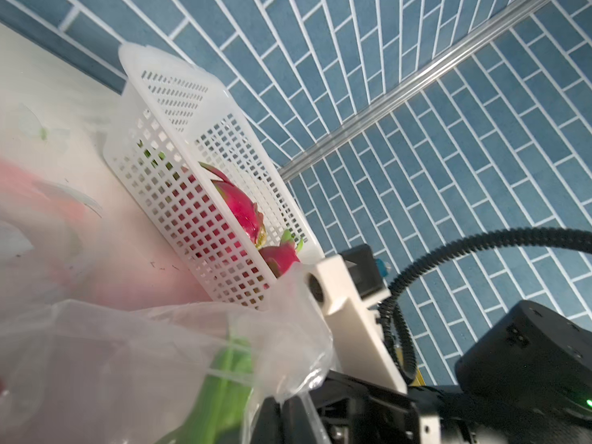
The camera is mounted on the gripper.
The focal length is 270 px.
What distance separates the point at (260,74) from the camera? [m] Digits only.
0.499

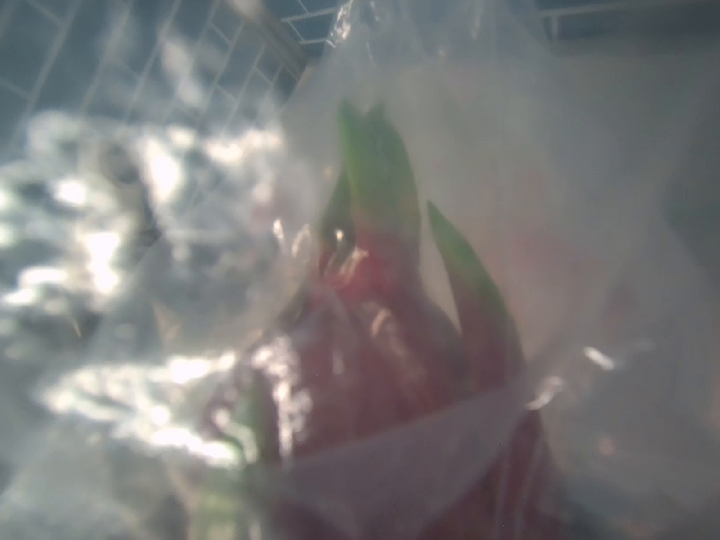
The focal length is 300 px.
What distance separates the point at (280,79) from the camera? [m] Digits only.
0.589

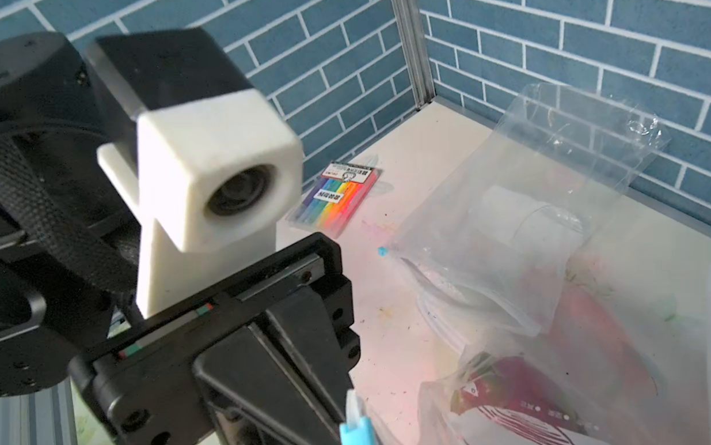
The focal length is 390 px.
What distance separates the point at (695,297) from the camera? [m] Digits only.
0.360

